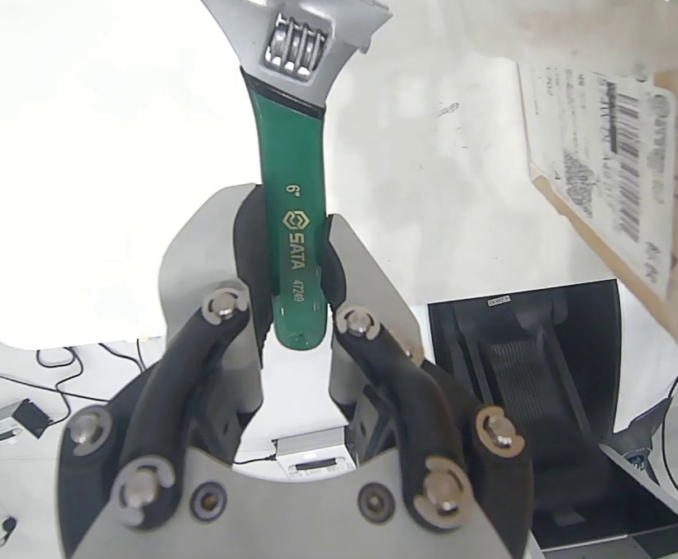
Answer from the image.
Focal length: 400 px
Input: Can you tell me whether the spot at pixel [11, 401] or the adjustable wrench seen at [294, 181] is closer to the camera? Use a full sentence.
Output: Between the adjustable wrench seen at [294, 181] and the spot at pixel [11, 401], the nearer to the camera turns out to be the adjustable wrench seen at [294, 181].
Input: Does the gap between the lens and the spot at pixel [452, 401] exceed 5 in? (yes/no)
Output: no
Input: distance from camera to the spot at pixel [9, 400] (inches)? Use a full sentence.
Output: The spot at pixel [9, 400] is at a depth of 51.6 in.
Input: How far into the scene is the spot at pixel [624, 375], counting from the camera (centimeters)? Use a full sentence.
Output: The distance from the camera to the spot at pixel [624, 375] is 75.0 cm.
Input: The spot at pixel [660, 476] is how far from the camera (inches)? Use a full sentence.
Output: The z-distance from the camera to the spot at pixel [660, 476] is 35.9 in.
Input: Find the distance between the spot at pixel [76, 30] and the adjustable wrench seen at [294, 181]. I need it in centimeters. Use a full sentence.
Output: The actual distance between the spot at pixel [76, 30] and the adjustable wrench seen at [294, 181] is close to 20.7 cm.
